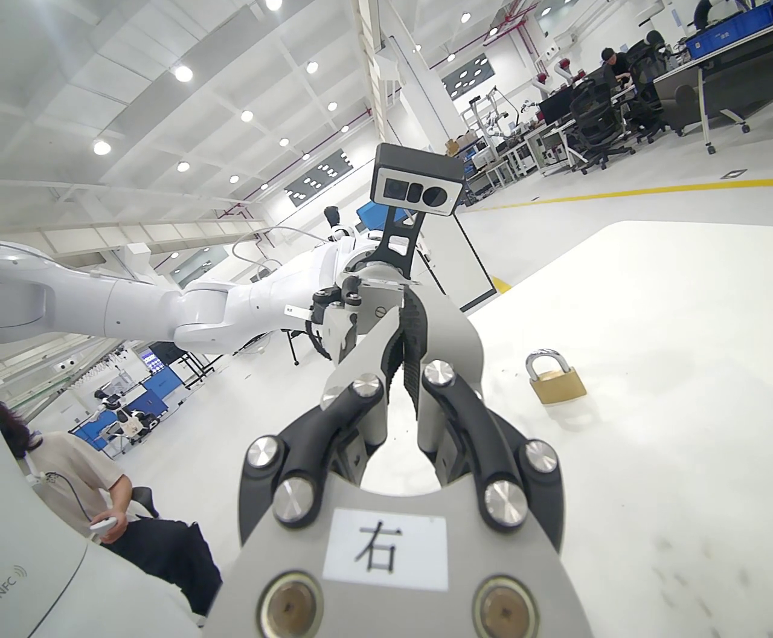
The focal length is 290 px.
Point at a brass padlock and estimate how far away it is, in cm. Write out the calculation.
Position in the image: (554, 386)
Edges: (533, 387), (570, 367)
Apparent size = sqrt((570 - 533)**2 + (387 - 367)**2) = 42 px
Physical size ~ 3.9 cm
Distance = focal length * physical size / apparent size = 290 * 3.9 / 42 = 26.9 cm
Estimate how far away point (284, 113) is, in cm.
451.6
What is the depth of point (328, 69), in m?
4.19
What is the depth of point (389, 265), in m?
0.27
